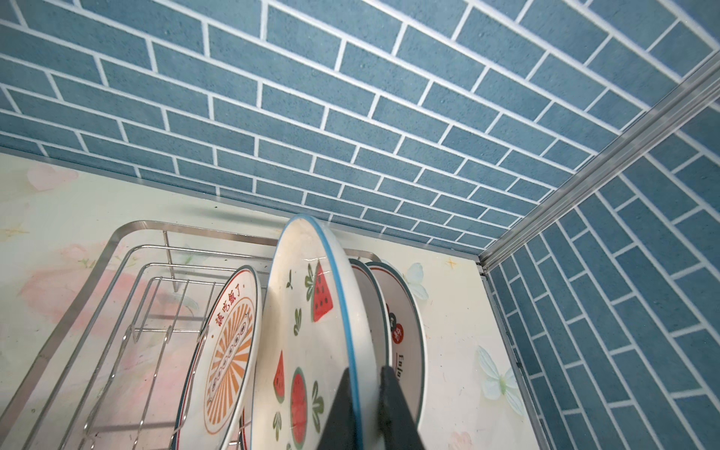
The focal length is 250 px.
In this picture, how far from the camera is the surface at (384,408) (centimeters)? approx. 7.3 centimeters
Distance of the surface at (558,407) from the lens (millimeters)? approx. 472 millimeters
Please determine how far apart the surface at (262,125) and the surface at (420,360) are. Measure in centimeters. approx. 37.3 centimeters
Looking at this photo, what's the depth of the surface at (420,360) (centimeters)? approx. 21.2 centimeters
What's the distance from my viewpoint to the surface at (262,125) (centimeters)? approx. 38.9 centimeters
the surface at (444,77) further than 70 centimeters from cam no
